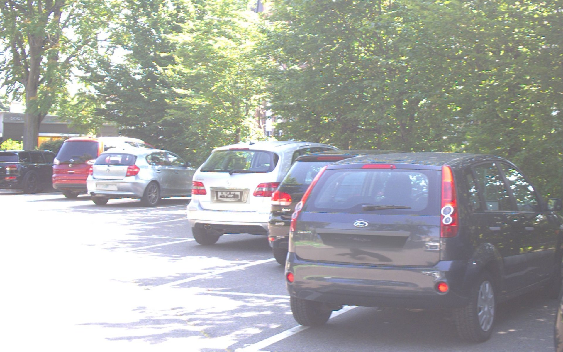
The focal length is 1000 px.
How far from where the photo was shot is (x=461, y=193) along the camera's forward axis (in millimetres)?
7707

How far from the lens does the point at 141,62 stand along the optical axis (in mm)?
42479

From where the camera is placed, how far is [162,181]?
2528 cm

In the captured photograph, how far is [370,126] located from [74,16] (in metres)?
19.1

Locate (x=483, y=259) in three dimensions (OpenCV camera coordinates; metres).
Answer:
(1.54, 0.65, 7.60)

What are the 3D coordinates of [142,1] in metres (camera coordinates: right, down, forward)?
(-5.87, -7.29, 43.16)

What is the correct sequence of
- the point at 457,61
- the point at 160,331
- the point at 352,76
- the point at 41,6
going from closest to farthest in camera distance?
the point at 160,331 → the point at 457,61 → the point at 352,76 → the point at 41,6

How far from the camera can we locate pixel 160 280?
1167cm

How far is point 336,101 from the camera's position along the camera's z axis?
1805 centimetres

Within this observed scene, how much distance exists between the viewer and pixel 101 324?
29.1 feet

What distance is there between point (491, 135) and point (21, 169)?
21.5 metres

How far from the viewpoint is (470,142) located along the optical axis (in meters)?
13.9

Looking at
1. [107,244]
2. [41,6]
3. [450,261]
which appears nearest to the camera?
[450,261]

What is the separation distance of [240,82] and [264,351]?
19.2m

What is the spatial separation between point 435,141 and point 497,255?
9.36 meters

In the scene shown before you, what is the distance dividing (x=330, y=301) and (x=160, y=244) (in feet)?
27.0

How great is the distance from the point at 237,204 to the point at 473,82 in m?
3.98

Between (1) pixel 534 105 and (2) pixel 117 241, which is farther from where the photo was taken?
(2) pixel 117 241

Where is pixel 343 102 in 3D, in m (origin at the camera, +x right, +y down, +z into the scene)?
(1.16, -1.27, 18.27)

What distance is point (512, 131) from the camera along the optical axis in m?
13.5

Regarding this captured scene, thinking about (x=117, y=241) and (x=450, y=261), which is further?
(x=117, y=241)

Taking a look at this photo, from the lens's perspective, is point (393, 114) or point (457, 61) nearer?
point (457, 61)

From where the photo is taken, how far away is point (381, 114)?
55.5 ft
